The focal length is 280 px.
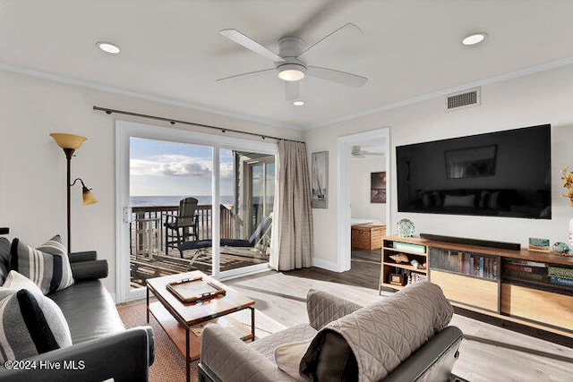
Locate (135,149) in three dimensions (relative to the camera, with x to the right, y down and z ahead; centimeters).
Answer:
(-182, -50, 341)

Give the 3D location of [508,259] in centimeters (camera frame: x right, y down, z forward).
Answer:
(203, 63, 258)

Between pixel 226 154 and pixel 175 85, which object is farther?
pixel 226 154

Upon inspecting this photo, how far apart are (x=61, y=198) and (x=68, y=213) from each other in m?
0.25

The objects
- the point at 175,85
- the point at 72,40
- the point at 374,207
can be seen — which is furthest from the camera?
the point at 374,207

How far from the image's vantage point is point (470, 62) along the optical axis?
102 inches

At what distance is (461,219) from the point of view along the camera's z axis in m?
3.20

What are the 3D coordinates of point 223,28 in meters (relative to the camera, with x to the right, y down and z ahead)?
(-0.46, -1.19, 2.06)

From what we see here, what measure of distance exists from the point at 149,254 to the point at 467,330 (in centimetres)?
367

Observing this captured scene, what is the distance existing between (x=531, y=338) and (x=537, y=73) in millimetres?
2435

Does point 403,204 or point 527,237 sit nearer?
point 527,237

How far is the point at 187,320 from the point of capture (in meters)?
1.81

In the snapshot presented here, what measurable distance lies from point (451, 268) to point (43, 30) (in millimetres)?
4081

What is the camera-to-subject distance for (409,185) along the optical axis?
11.6ft

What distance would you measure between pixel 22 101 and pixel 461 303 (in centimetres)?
471

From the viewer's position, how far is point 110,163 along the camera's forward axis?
3189 millimetres

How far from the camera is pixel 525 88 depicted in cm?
278

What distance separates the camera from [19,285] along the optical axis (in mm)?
1659

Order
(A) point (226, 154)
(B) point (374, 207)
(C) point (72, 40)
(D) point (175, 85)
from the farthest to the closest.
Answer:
(B) point (374, 207) > (A) point (226, 154) > (D) point (175, 85) > (C) point (72, 40)

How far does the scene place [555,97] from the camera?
8.58 ft

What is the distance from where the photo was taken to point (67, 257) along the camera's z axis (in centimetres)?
244

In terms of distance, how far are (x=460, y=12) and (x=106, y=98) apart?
3426 millimetres

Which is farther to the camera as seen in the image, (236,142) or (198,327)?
(236,142)
